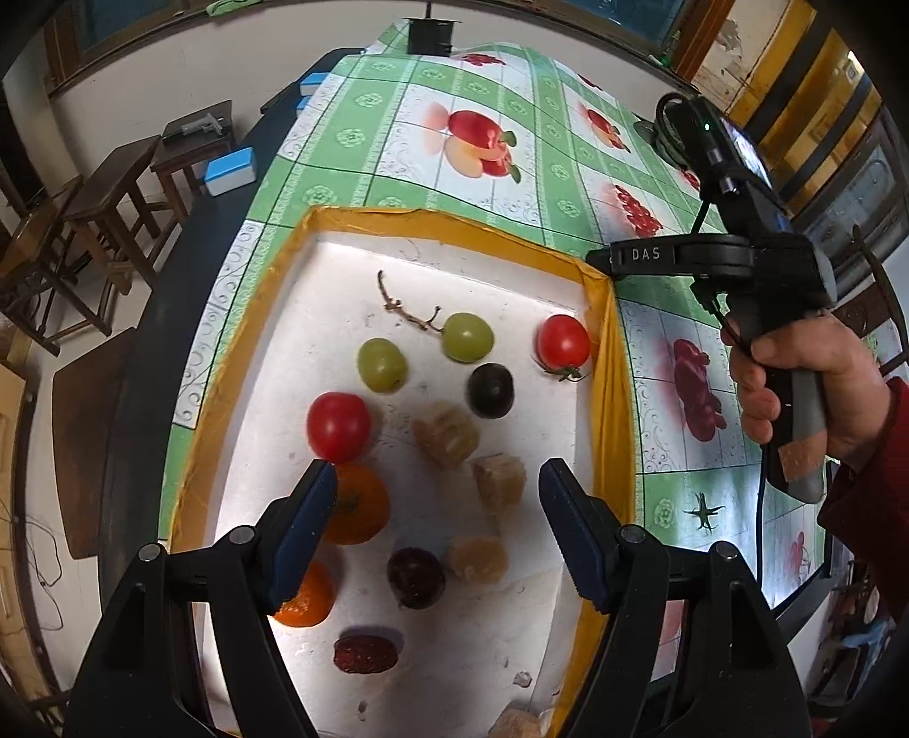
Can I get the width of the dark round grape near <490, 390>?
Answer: 2.5 centimetres
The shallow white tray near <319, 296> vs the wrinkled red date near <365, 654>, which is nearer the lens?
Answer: The wrinkled red date
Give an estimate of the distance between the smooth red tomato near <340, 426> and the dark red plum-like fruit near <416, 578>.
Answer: 7.3 centimetres
